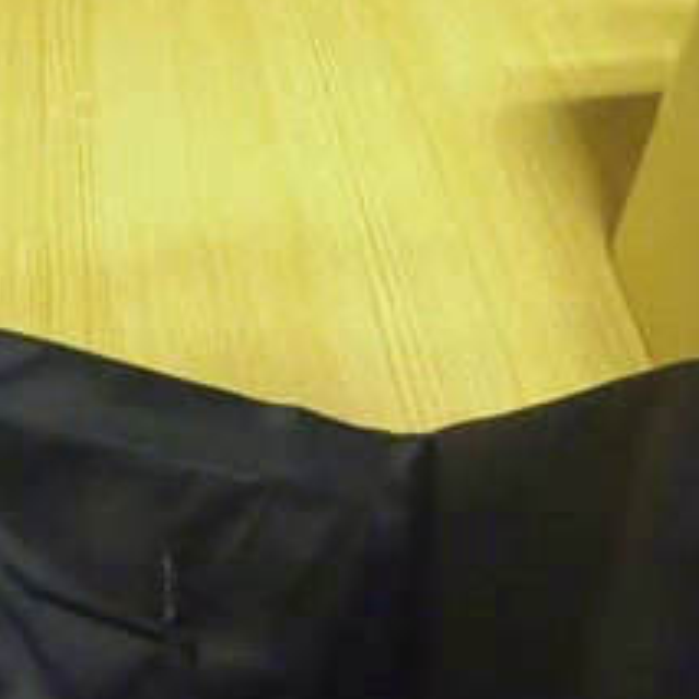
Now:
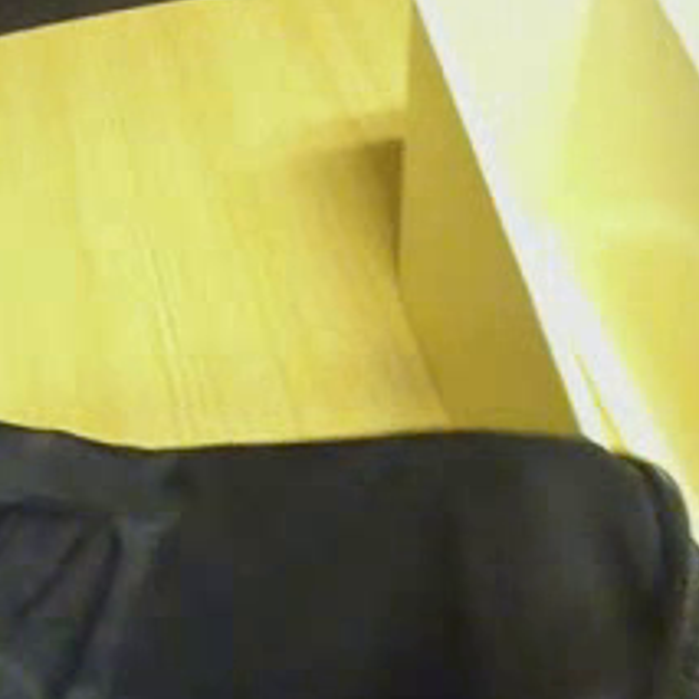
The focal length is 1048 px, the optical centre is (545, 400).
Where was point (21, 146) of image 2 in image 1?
[213, 69]
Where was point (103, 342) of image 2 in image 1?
[317, 292]
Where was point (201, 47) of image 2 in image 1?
out of view
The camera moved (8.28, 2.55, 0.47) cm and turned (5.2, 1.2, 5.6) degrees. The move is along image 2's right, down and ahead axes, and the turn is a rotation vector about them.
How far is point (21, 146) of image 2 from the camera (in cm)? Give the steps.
Match in image 1: (213, 69)
Lens distortion: too large to triangulate
Estimated depth ≈ 48.2 cm
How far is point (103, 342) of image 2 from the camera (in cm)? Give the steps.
Match in image 1: (317, 292)
Lens distortion: too large to triangulate
Estimated depth ≈ 42.0 cm
